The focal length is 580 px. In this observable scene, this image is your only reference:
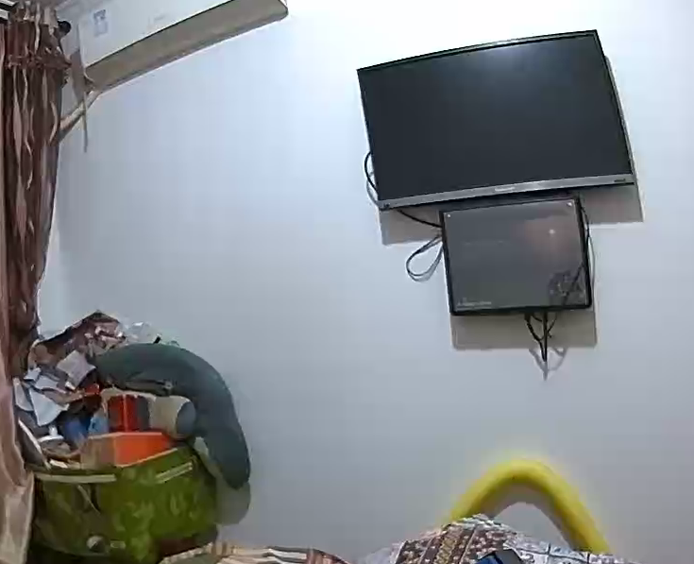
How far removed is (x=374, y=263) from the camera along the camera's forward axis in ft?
5.718

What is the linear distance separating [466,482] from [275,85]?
137.8cm

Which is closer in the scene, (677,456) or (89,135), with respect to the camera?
(677,456)

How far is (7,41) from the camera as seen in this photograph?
202.0 cm

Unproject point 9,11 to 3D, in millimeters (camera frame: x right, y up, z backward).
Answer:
(-1341, 1251, -2031)

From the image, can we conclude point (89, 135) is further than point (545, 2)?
Yes

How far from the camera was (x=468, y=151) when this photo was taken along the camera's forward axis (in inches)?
61.84

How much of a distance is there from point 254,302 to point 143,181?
0.657 metres

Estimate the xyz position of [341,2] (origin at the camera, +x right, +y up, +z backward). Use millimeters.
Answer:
(24, 928, -1785)

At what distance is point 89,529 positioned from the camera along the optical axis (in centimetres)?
153.1

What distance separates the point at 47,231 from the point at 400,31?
152.9cm

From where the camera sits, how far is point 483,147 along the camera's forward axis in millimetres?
1557

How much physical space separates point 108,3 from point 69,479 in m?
1.859

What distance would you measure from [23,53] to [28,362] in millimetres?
1288

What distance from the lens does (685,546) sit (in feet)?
4.475

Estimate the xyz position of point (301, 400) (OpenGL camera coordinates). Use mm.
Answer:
(-140, -368, -1803)

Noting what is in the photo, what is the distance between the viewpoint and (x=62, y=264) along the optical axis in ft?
7.196

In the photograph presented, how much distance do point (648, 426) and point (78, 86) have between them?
7.858 feet

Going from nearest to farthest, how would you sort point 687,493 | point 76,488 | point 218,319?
point 687,493
point 76,488
point 218,319

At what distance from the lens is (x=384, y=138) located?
165.9cm

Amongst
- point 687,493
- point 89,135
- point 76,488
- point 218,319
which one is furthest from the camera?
point 89,135

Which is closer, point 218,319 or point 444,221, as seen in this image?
point 444,221

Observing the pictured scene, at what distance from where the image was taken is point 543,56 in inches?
58.95
